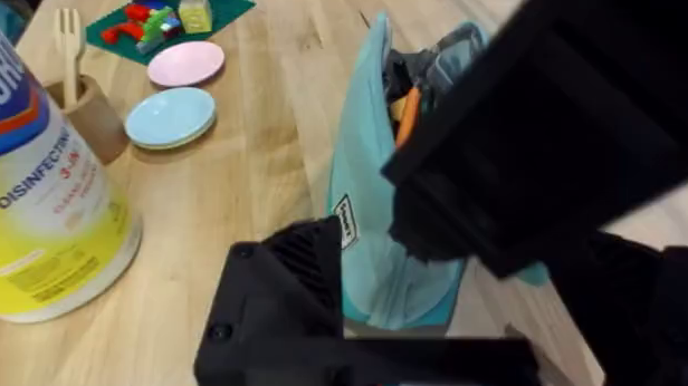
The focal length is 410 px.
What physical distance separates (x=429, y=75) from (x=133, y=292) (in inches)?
10.71

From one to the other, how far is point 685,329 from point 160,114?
15.31 inches

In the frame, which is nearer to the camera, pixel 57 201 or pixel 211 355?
pixel 211 355

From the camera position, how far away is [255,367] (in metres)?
0.09

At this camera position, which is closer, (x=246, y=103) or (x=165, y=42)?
(x=246, y=103)

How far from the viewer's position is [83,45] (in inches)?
13.06

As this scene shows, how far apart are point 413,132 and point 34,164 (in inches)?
7.86

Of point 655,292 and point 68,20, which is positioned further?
point 68,20

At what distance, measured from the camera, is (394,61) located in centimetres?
33.7

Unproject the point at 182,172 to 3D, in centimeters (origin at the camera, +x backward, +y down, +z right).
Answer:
(-33.9, -1.7, -13.4)

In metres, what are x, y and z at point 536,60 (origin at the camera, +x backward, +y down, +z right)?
(-0.081, -0.026, 0.038)

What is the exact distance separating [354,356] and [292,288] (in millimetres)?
31

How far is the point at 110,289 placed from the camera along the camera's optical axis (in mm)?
273

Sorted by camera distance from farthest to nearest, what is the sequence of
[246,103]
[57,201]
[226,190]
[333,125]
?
[246,103]
[333,125]
[226,190]
[57,201]

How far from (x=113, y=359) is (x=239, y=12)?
1.380 feet

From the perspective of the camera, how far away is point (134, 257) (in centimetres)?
28.8

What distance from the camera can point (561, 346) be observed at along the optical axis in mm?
230

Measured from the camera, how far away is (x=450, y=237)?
0.11 meters

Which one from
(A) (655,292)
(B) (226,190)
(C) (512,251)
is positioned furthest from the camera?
(B) (226,190)

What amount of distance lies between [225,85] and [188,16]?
0.12 metres

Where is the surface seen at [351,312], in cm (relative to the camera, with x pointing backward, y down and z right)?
(-23.2, 6.9, 0.4)

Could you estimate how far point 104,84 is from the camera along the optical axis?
43.1cm

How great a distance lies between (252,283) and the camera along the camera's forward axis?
0.366 feet
